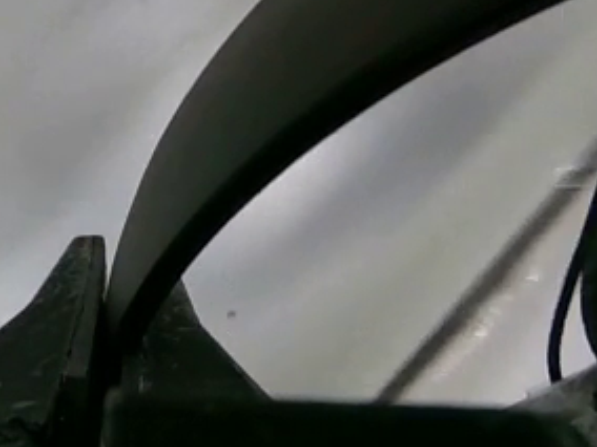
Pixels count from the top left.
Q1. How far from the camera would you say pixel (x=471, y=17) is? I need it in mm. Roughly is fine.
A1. 68

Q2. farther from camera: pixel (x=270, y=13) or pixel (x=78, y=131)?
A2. pixel (x=78, y=131)

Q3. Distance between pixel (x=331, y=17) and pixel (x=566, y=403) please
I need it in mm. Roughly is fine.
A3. 133

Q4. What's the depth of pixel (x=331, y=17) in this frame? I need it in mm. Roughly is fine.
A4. 79

